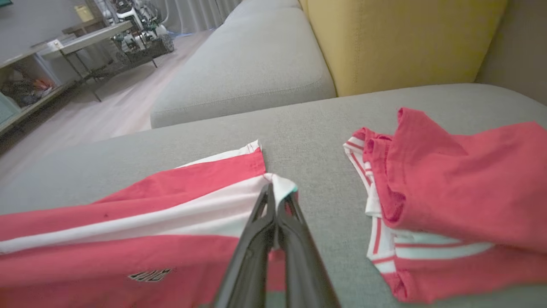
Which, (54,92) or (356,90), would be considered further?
(54,92)

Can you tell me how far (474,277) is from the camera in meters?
0.15

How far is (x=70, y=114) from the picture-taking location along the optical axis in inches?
71.11

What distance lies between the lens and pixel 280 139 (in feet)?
1.07

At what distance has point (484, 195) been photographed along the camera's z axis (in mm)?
172

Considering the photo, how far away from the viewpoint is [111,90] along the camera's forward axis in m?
2.05

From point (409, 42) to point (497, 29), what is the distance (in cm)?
17.8

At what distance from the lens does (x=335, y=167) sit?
0.26 metres

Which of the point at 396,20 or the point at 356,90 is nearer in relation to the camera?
the point at 396,20

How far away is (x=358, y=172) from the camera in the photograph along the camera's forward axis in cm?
25.2

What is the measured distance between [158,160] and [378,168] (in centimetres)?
32.5

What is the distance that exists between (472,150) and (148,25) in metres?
3.24

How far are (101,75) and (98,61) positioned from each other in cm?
62.9

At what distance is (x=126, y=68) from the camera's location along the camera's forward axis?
90.86 inches

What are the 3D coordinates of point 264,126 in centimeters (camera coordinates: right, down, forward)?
(-1.4, -4.8, 36.5)

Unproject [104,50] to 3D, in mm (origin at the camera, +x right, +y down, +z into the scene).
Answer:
(-2228, -1375, 2728)

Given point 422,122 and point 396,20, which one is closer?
point 422,122

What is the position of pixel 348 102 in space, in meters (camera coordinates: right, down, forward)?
(0.135, -0.094, 0.383)

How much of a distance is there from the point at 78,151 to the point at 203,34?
326.5 centimetres

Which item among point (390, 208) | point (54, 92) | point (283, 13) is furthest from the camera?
point (54, 92)

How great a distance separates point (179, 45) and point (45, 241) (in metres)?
3.36

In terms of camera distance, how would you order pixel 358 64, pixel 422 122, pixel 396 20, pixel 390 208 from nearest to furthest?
pixel 390 208 → pixel 422 122 → pixel 396 20 → pixel 358 64

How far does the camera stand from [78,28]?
2200mm
